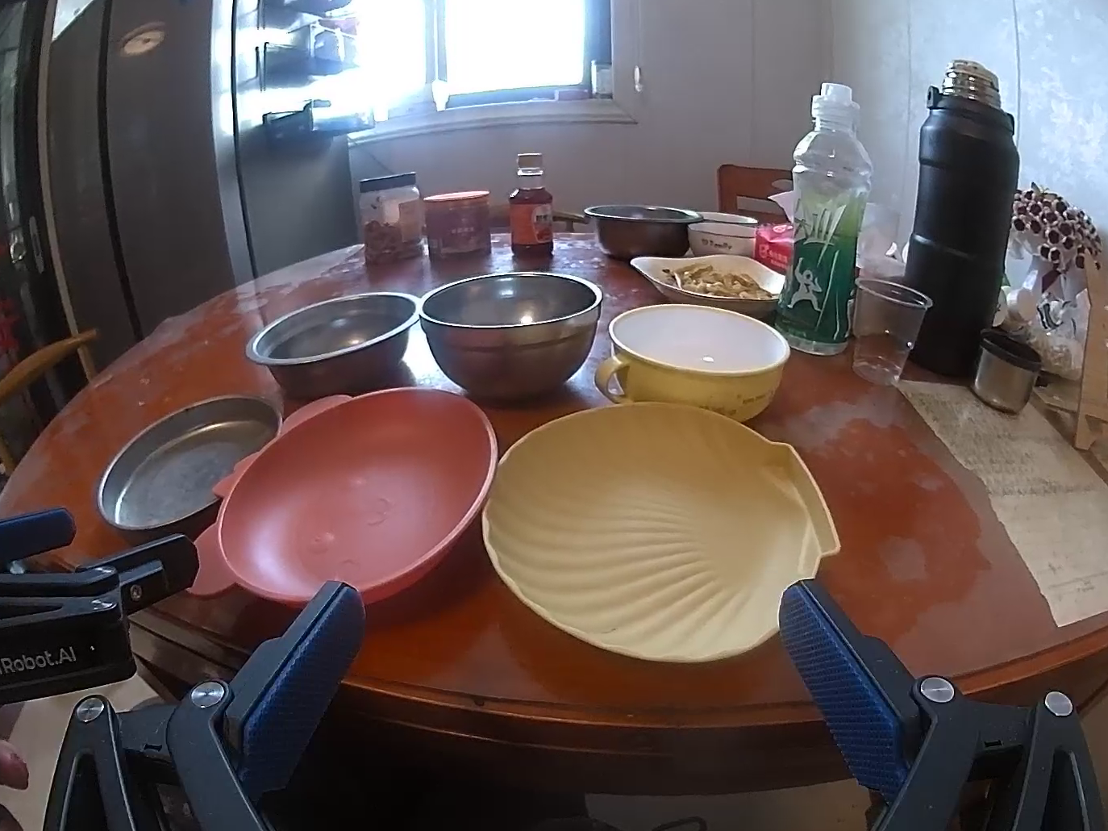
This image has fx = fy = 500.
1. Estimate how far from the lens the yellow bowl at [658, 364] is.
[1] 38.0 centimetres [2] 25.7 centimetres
2
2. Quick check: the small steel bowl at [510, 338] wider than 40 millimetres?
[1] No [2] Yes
2
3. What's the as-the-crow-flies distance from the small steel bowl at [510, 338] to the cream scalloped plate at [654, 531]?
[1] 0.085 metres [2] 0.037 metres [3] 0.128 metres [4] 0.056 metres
3
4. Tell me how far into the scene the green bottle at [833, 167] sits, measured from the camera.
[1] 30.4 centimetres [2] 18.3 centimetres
1
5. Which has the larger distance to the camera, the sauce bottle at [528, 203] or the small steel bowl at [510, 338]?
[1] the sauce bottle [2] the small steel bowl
1
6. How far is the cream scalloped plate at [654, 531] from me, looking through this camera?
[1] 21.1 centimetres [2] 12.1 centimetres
1
